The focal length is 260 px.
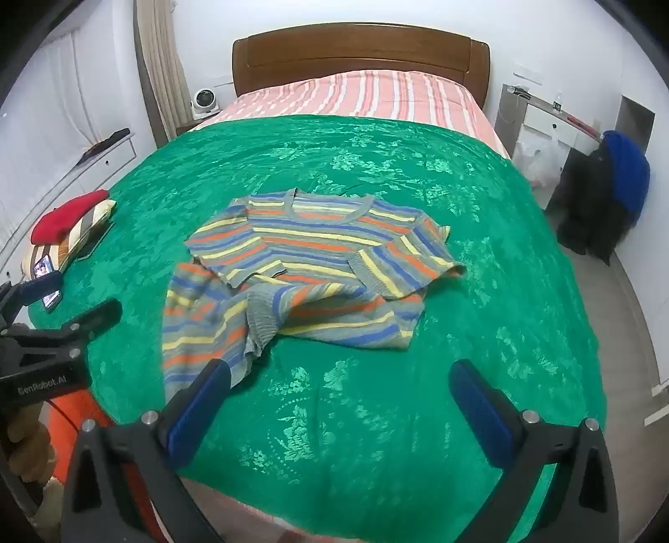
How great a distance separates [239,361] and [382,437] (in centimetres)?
17.9

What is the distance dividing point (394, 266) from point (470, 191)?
1.056 feet

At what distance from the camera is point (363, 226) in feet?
1.438

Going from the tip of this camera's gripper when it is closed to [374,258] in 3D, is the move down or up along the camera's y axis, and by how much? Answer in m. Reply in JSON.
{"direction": "up", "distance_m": 0.080}

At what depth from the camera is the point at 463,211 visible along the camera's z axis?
458mm

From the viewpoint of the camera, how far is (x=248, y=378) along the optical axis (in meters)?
0.277

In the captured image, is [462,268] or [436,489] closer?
[436,489]

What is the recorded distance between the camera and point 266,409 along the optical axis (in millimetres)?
256

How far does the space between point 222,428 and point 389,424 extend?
0.621ft

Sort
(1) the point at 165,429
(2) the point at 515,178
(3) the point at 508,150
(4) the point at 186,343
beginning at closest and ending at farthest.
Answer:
1. (1) the point at 165,429
2. (4) the point at 186,343
3. (2) the point at 515,178
4. (3) the point at 508,150

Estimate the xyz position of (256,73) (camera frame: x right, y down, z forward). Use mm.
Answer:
(-584, -1534, 1296)

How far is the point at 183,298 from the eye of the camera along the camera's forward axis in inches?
13.15

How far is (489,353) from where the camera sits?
11.31 inches

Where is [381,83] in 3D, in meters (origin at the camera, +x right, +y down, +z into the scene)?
(0.234, -1.101, 1.055)

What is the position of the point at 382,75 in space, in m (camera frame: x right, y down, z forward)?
(0.251, -1.183, 1.058)

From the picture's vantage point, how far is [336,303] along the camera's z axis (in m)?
0.304

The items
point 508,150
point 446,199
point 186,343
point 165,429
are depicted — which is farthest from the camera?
point 508,150

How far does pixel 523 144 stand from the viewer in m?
0.991

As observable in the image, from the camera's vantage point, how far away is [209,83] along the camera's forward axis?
147.2 cm

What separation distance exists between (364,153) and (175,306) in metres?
0.599

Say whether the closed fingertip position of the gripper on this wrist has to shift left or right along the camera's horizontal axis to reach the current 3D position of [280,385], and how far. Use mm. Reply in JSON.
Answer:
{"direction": "left", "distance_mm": 66}

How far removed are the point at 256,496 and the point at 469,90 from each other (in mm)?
1949

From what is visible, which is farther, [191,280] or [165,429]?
[191,280]

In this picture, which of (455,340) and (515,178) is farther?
(515,178)

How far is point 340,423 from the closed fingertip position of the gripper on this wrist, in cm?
16.3

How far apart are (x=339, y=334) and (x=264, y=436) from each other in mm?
149

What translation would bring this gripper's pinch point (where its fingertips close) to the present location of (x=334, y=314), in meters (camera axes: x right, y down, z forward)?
(-0.005, -0.002, 0.184)
